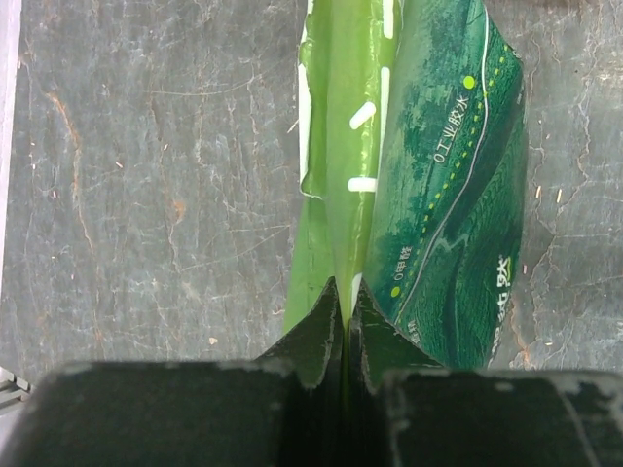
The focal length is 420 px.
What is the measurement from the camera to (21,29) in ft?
1.635

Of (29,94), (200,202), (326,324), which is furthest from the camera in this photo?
(29,94)

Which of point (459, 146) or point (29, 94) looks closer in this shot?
point (459, 146)

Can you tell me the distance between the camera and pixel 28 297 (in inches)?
20.83

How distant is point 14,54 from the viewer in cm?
51.1

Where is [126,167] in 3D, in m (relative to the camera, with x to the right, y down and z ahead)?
(-0.182, -0.065, 0.436)

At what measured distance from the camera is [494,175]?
0.592 feet

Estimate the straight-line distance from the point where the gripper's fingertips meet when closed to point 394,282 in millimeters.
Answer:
21

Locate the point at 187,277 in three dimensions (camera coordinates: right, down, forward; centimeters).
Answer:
(-11.5, 4.2, 40.7)

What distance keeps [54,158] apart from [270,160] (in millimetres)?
282

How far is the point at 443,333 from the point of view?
0.193 metres

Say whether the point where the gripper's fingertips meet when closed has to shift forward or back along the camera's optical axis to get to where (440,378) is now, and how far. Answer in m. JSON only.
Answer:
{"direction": "back", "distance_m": 0.116}

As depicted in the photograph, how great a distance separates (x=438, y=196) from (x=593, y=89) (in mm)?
167

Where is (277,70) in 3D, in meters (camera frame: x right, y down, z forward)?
(-0.026, -0.133, 0.346)

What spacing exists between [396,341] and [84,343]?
48.9 centimetres

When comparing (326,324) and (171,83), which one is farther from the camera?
(171,83)

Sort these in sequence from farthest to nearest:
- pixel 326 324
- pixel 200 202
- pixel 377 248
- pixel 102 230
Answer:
pixel 102 230 > pixel 200 202 > pixel 377 248 > pixel 326 324

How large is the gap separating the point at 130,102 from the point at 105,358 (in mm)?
269

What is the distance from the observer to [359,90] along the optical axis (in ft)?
0.349

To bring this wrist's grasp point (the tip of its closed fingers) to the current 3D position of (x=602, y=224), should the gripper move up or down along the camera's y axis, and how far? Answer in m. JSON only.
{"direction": "up", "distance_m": 0.025}

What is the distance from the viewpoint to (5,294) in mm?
551

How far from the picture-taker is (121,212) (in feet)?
1.456

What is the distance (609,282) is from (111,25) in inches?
19.14

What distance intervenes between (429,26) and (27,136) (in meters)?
0.515

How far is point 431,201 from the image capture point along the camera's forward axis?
0.155 m

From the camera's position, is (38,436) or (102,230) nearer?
(38,436)

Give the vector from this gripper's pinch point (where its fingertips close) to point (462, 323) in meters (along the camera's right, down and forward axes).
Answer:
(0.062, 0.026, 0.054)
